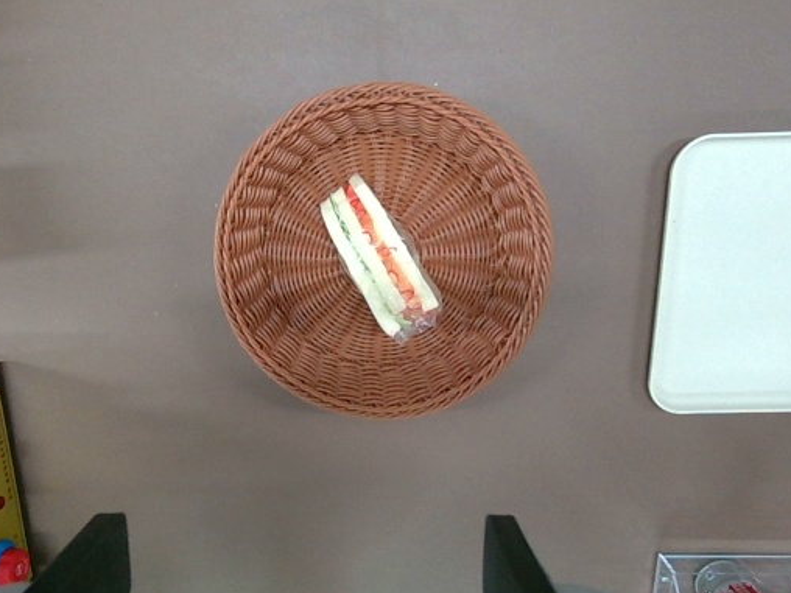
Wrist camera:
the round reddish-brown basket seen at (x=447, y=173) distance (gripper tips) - 17.0 inches.
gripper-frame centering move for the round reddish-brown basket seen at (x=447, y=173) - Right by 3.8 inches / up by 5.0 inches.
